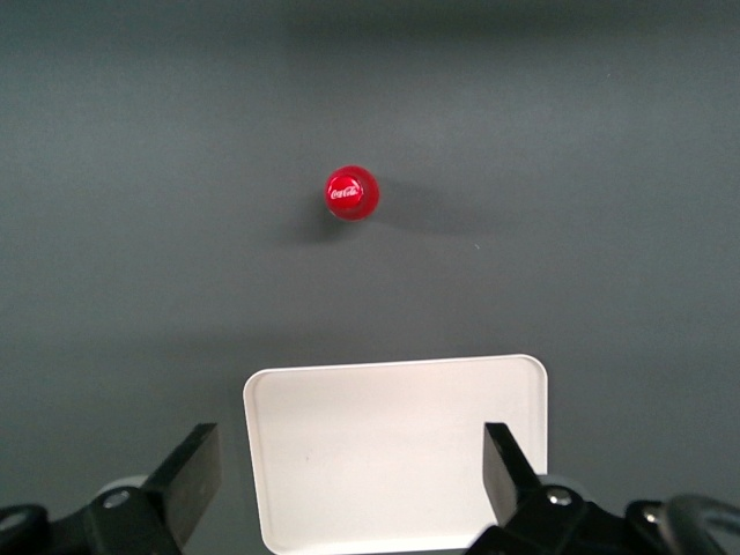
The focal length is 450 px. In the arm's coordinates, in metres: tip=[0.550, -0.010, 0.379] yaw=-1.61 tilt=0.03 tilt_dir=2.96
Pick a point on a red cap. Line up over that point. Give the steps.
Red cap: pixel (350, 191)
Where the gripper would land: (370, 272)
Offset right in the picture ≈ -0.010 m
Offset up in the picture ≈ 0.090 m
Picture right, in the arm's axes = (cos(yaw), sin(yaw)) = (cos(-1.61), sin(-1.61)) = (-0.039, -0.999)
Picture up, in the arm's axes = (-sin(yaw), cos(yaw)) = (0.999, -0.039)
Move = offset right · picture right + offset up · picture up = -0.010 · (-0.039, -0.999) + 0.090 · (0.999, -0.039) = (0.090, 0.006) m
Target = tip + move = (0.550, -0.010) + (0.090, 0.006) = (0.640, -0.004) m
Distance to move = √(0.090² + 0.006²) = 0.090 m
Lined up to begin with (within 0.02 m)? 0.090 ≥ 0.02, so no
